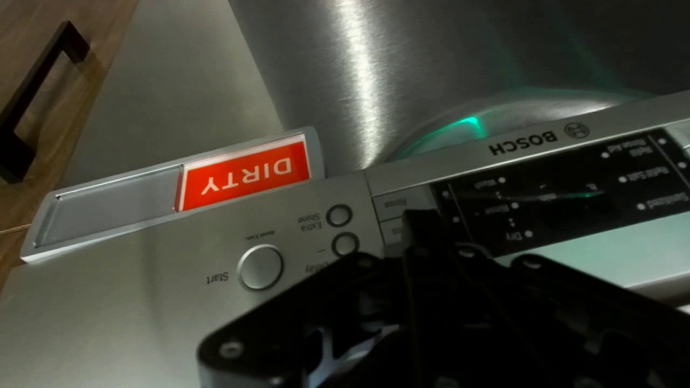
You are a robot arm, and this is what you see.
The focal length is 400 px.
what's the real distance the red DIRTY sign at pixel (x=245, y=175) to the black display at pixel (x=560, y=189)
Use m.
About 0.170 meters apart.
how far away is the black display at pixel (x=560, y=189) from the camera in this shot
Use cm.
Estimated at 18.7 centimeters.
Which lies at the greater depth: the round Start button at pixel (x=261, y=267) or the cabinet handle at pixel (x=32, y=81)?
The cabinet handle is the farther one.
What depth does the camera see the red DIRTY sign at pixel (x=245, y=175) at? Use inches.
9.3 inches.
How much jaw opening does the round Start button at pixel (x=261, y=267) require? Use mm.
I'd put it at 22 millimeters.
